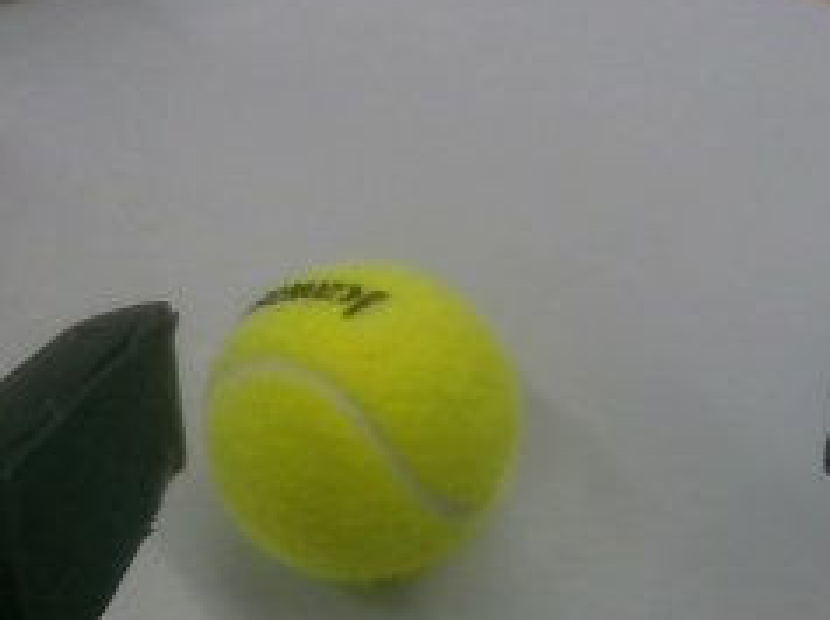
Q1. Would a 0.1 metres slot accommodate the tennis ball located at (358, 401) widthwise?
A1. Yes.

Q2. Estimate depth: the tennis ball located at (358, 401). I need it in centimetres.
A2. Close to 14 centimetres.

